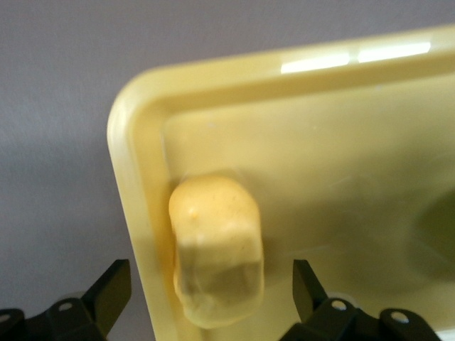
lateral offset of the shallow rectangular yellow-orange plastic tray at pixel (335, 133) from the gripper fingers?
[A] 8.3 centimeters right [B] 8.3 centimeters left
[A] 8.3 centimeters right
In the gripper frame, how far must I translate up or down so I'm aligned with the shallow rectangular yellow-orange plastic tray?
[A] 8.7 centimeters up [B] 8.7 centimeters down
[A] 8.7 centimeters up
What's the approach-axis offset to the shallow rectangular yellow-orange plastic tray from the fingertips? I need it in cm.
3.2 centimeters
